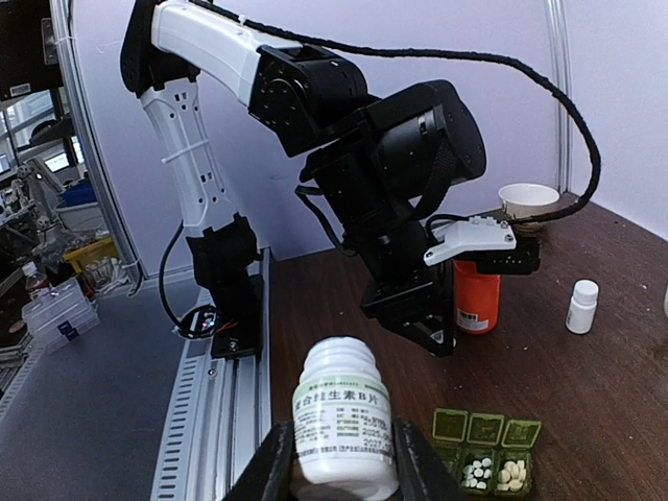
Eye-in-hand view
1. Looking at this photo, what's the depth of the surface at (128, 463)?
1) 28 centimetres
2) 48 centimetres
1
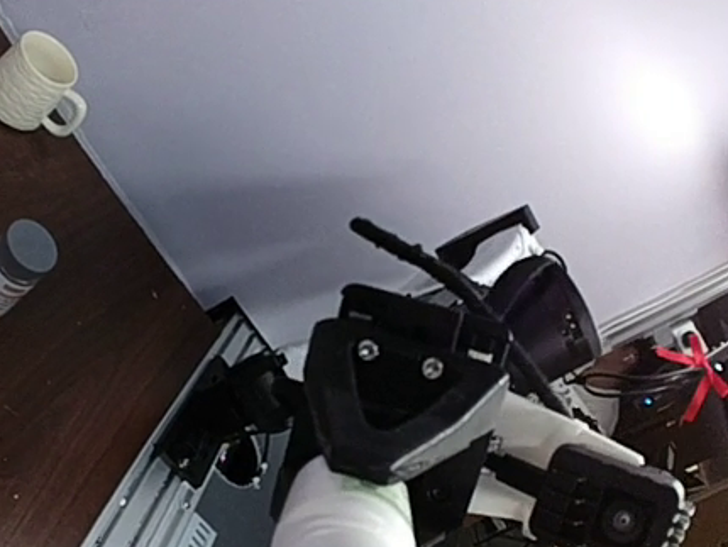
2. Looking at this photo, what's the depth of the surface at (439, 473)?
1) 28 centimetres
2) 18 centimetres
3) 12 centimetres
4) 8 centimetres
2
